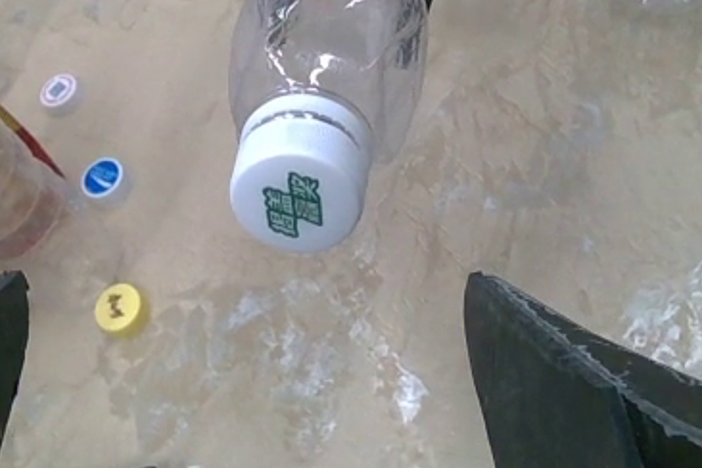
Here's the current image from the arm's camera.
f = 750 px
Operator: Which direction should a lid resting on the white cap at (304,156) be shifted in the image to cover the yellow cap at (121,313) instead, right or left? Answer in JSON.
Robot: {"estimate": "left"}
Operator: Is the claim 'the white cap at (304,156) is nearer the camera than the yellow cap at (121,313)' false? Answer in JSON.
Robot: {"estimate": "no"}
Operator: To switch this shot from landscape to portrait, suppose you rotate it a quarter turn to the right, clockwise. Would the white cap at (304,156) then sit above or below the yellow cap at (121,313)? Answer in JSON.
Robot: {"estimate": "below"}
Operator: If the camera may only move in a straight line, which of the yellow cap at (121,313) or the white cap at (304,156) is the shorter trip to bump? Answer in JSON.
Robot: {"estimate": "the white cap"}
